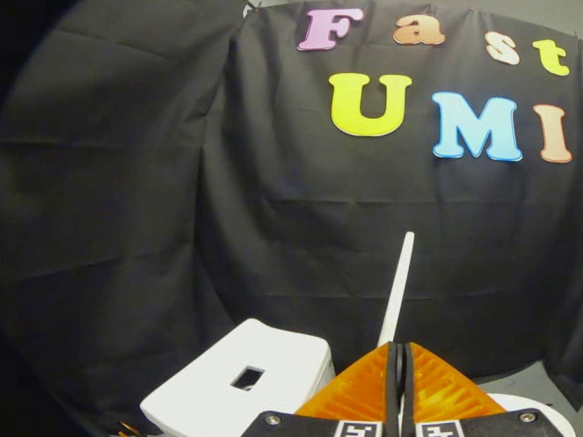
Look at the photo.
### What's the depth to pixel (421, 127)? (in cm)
Approximately 96.4 centimetres

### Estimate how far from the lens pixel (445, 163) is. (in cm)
Approximately 93.1 centimetres

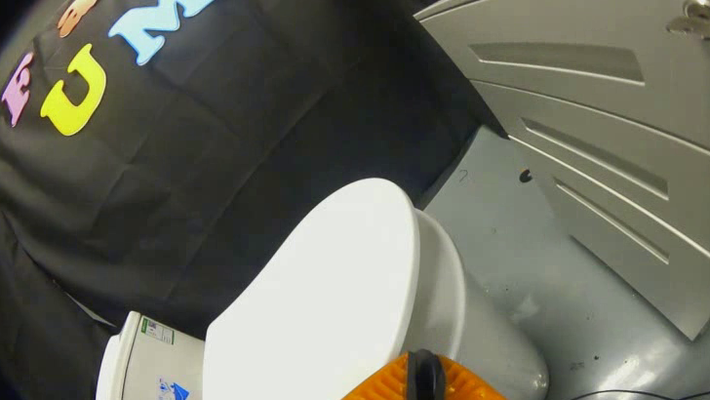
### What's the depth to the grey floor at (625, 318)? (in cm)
Approximately 35.5 centimetres

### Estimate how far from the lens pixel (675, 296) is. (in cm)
Approximately 21.6 centimetres

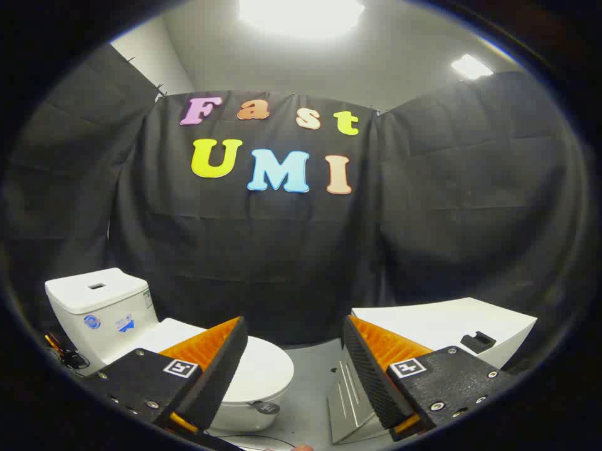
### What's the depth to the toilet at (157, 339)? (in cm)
Approximately 39.4 centimetres

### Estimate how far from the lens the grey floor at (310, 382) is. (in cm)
Approximately 73.2 centimetres

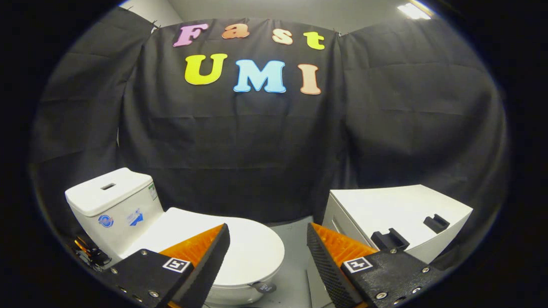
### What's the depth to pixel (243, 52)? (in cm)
Approximately 102.5 centimetres

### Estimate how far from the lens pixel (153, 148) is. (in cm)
Approximately 93.4 centimetres

